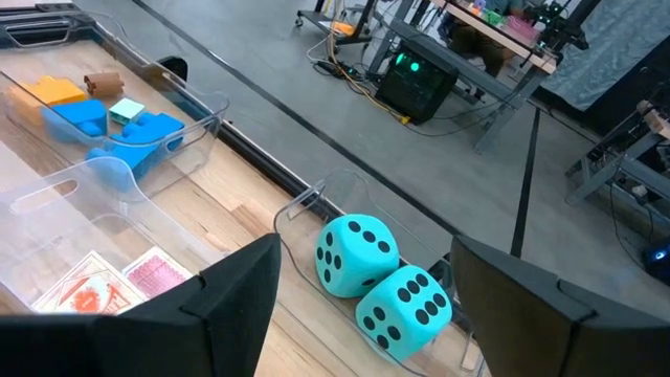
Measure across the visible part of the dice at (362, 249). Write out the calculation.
Physical size ≈ 10.5 cm
Endpoints: (317, 272), (391, 235)
Size in the image = √((391 − 317)² + (272 − 235)²) = 83 px
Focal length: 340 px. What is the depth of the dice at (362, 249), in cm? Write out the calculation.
Depth = focal length × physical size ÷ size in the image = 340 × 10.5 ÷ 83 = 43.0 cm
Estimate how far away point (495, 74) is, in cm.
285.6
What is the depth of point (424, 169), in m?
2.47
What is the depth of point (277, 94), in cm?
241.6
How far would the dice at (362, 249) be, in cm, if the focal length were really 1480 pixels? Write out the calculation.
Depth = focal length × physical size ÷ size in the image = 1480 × 10.5 ÷ 83 = 187.2 cm
